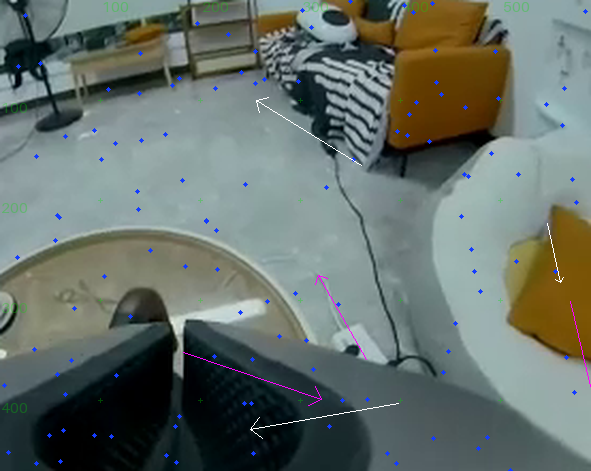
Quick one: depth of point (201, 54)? 2.67 m
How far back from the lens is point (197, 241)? 0.54 m
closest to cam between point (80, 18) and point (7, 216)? Point (7, 216)
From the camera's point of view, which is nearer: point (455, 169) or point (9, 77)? Point (455, 169)
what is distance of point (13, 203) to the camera 1.25 m
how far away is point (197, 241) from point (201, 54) 2.83 m
